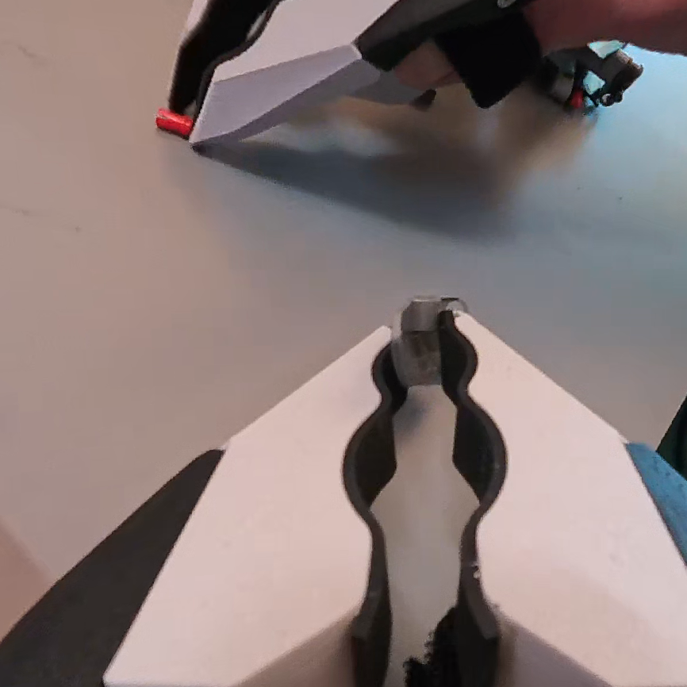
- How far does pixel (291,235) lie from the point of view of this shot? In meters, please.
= 0.201
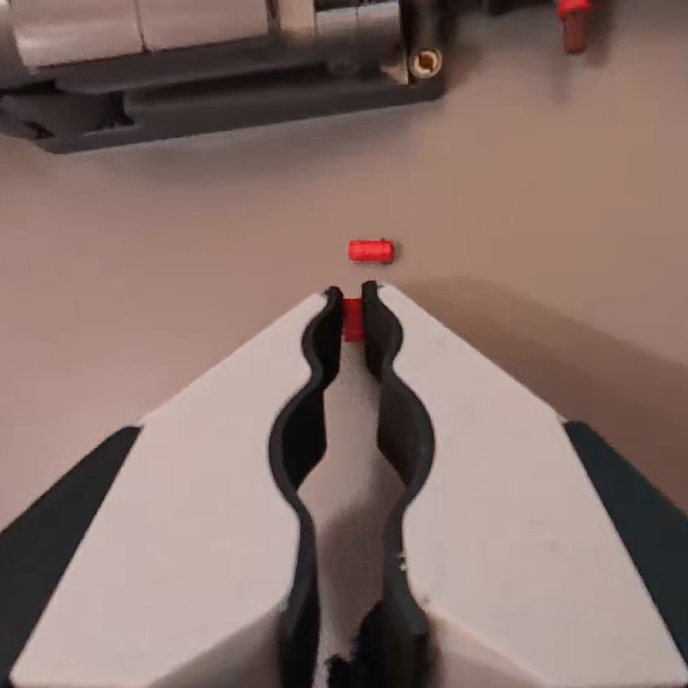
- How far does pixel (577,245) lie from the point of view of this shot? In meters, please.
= 0.155
